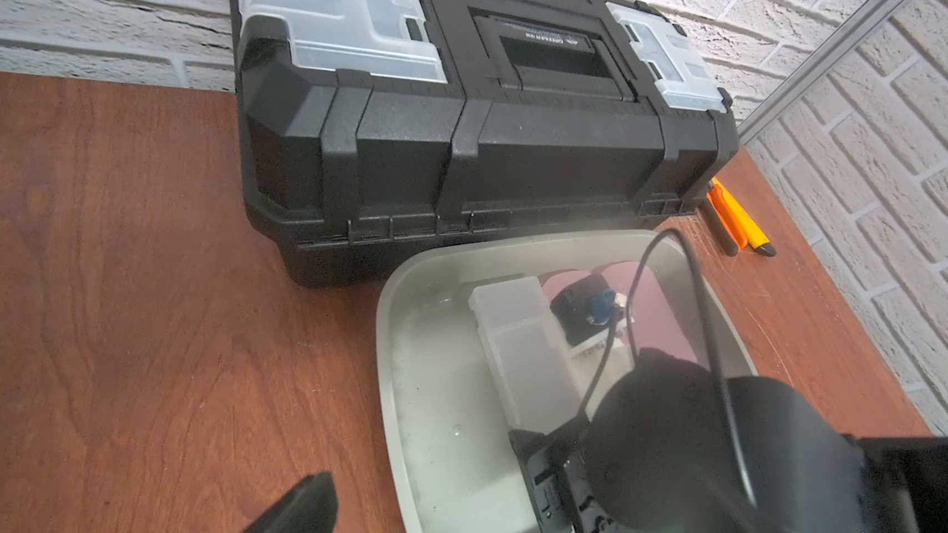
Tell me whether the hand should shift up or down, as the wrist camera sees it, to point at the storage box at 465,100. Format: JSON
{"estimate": "up"}
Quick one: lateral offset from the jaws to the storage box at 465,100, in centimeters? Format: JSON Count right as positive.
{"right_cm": -3}
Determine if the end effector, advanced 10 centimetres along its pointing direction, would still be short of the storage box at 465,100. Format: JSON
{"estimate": true}
